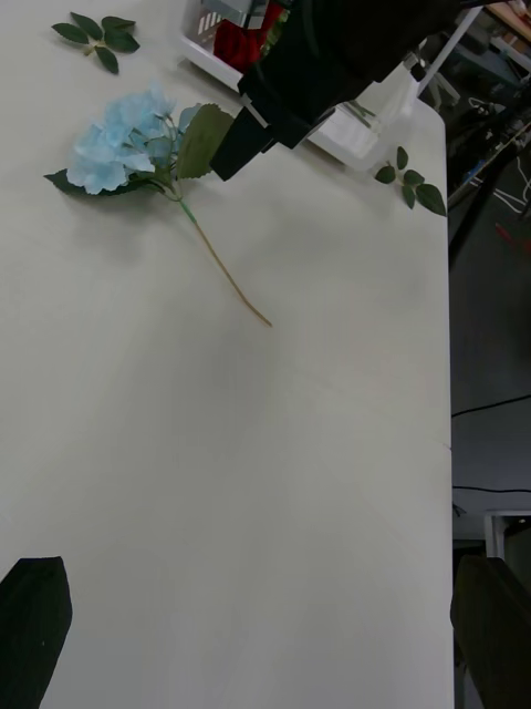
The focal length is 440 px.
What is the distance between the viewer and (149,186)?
19.16 inches

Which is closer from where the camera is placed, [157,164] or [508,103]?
[157,164]

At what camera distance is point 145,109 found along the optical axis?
427 mm

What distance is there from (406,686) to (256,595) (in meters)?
0.147

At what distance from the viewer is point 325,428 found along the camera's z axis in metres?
0.435

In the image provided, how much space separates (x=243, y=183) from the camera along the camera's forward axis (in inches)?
22.66

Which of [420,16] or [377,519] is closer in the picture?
[420,16]

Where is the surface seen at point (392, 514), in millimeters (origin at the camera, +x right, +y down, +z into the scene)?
(125, 155, 419)

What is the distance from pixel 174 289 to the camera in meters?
0.441

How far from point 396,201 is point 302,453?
0.506 metres

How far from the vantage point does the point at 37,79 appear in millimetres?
510

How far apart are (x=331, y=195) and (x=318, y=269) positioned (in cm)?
16.6

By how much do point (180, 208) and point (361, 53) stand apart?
0.874ft

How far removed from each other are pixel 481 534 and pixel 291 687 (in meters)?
0.497

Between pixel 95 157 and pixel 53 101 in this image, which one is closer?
pixel 95 157

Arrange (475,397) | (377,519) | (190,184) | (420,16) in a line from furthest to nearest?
(475,397)
(190,184)
(377,519)
(420,16)

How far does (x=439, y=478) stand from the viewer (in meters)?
0.467

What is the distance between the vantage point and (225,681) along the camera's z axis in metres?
0.296

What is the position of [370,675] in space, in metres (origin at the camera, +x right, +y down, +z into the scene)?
(0.084, 0.253, 0.338)

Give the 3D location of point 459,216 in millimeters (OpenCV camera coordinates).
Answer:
(631, -444, 1385)

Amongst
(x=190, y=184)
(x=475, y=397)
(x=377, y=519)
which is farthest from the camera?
(x=475, y=397)

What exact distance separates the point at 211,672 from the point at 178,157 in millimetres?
476

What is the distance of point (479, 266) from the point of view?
2305mm
